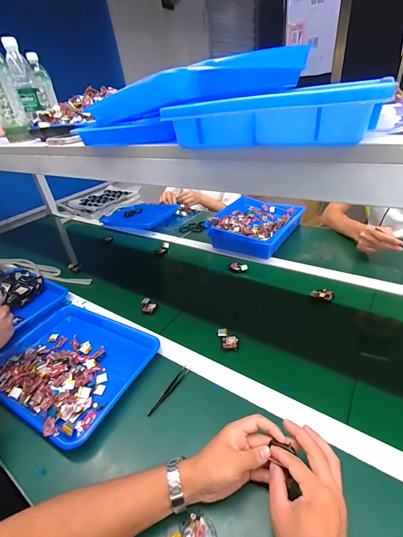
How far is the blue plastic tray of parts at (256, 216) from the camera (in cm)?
101.2
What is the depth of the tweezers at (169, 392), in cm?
51.5
